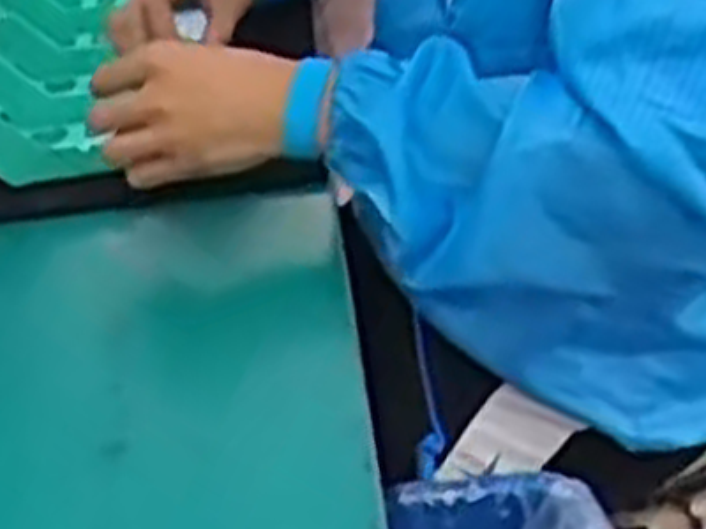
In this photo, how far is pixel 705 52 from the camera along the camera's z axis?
0.704m

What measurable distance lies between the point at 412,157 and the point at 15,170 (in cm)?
27.0

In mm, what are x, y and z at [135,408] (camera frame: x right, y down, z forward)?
(-112, 74, 714)

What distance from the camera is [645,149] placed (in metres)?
0.719

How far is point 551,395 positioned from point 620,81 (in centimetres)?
29.2

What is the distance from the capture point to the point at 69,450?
0.688 meters

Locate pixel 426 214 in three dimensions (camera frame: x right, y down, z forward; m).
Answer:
(0.040, -0.028, 0.786)

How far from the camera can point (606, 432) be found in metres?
0.956

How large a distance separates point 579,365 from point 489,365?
58mm

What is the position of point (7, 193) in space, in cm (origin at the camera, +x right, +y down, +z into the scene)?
(-22.1, -4.6, 88.0)

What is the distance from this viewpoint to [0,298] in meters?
0.769

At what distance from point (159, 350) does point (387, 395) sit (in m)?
0.226

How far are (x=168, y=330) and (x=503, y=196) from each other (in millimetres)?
195

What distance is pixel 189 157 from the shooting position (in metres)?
0.790

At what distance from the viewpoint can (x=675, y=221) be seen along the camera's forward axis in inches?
29.84

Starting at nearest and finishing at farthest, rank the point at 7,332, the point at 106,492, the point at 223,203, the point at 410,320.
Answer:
the point at 106,492, the point at 7,332, the point at 223,203, the point at 410,320

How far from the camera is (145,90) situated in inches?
30.66

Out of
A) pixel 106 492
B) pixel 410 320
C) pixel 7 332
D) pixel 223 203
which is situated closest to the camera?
pixel 106 492

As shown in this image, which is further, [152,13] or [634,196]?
[152,13]

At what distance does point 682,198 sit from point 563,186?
58 mm

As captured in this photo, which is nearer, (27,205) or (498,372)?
(27,205)

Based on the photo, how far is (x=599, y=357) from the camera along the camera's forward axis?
92.8 centimetres

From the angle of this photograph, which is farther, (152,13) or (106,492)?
(152,13)
